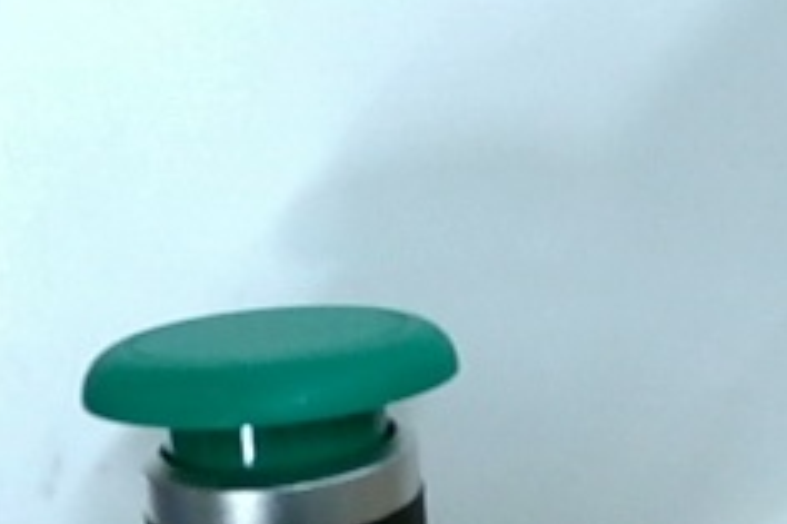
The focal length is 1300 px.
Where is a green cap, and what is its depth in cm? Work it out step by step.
Pixel: (268, 375)
Edges: (85, 395), (415, 395)
Size in the image = 415 - 85 = 330 px
Physical size ≈ 3.4 cm
Distance from the camera = focal length × physical size / size in the image = 1300 × 3.4 / 330 = 13.4 cm
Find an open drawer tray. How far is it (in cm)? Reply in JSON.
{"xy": [668, 175], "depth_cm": 24.0}
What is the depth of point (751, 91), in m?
0.238
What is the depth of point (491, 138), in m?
0.238
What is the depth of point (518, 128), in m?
0.238
